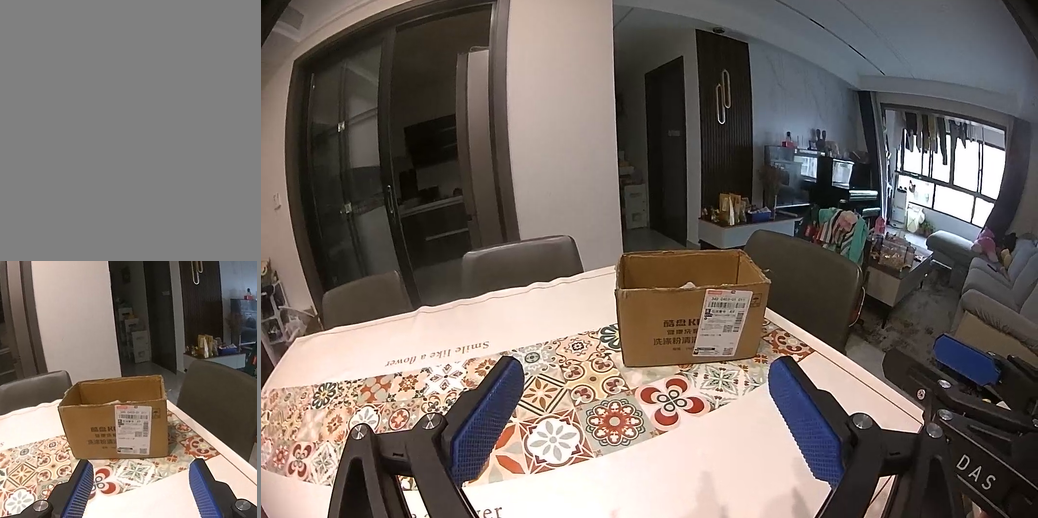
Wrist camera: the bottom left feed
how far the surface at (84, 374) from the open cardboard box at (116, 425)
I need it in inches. 51.5 in.
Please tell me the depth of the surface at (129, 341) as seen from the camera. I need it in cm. 386.4 cm.
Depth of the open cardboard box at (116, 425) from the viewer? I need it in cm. 43.9 cm.
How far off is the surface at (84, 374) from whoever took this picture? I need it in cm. 169.1 cm.
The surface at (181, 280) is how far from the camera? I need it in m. 2.405 m.
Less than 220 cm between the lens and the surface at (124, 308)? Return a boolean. False
